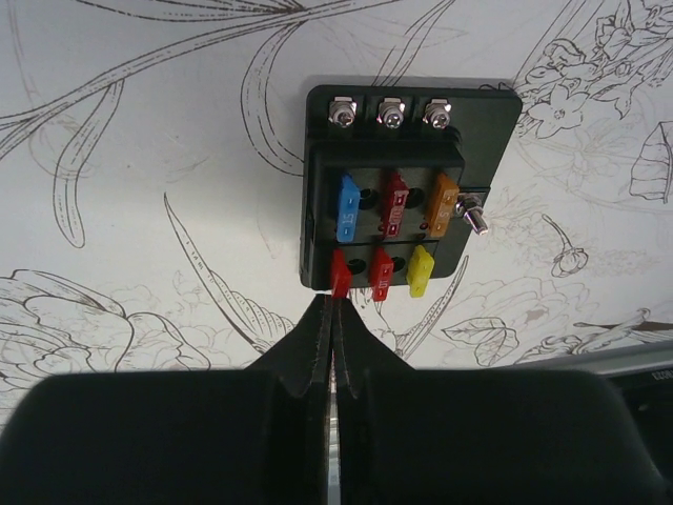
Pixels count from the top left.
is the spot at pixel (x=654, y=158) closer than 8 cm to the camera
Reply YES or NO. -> NO
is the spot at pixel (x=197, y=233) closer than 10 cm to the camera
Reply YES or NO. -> NO
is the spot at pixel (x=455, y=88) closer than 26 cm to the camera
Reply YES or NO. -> YES
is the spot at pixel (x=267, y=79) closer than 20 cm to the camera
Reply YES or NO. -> YES
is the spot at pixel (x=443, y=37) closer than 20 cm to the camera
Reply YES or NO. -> YES
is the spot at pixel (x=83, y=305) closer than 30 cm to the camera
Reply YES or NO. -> YES
